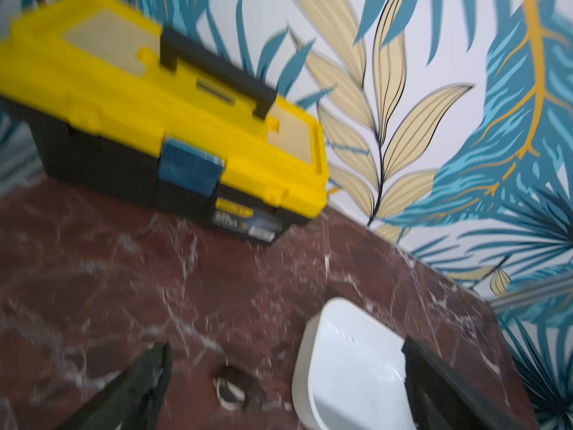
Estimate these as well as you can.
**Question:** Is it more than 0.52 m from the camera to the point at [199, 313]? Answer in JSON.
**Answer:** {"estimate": false}

